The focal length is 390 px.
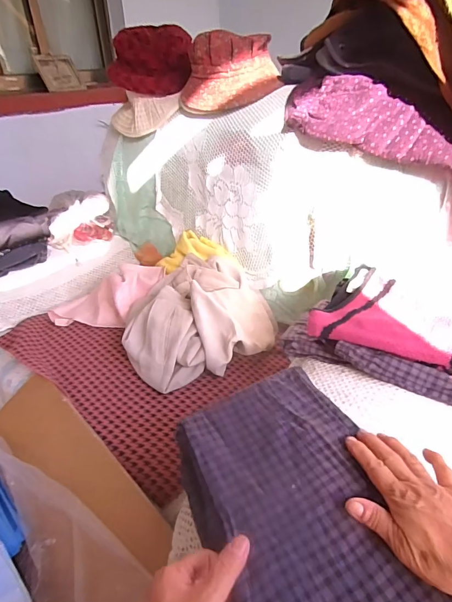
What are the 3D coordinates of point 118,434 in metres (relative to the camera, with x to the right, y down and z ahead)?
(-0.182, 0.227, 0.664)

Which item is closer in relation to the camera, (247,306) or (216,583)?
(216,583)

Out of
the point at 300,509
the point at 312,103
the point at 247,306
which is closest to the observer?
the point at 300,509

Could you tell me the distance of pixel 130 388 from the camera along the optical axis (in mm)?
751

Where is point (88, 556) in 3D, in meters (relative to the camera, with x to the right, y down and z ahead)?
(-0.180, 0.335, 0.511)

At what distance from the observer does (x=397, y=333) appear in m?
0.566

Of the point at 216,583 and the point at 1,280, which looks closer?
the point at 216,583

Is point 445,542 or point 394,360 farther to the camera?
point 394,360

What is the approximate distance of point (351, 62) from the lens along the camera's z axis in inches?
30.58

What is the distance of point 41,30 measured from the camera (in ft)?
6.961

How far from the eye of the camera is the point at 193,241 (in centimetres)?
101.6

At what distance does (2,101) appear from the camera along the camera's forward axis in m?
1.920

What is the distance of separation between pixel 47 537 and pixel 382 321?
0.575 meters

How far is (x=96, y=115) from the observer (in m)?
2.258

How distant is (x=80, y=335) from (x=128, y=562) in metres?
0.512

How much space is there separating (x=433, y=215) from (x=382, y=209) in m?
0.088

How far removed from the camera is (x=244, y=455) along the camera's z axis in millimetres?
439

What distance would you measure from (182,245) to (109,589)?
2.419 ft

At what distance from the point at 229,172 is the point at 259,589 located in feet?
2.608

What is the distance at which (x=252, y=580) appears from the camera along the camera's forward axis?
0.343 meters

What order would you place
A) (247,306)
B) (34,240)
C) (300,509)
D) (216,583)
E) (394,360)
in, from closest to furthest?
1. (216,583)
2. (300,509)
3. (394,360)
4. (247,306)
5. (34,240)

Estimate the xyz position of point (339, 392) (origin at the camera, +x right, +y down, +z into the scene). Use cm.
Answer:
(16.0, 12.9, 54.9)

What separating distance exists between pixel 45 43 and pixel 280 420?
2.555 m
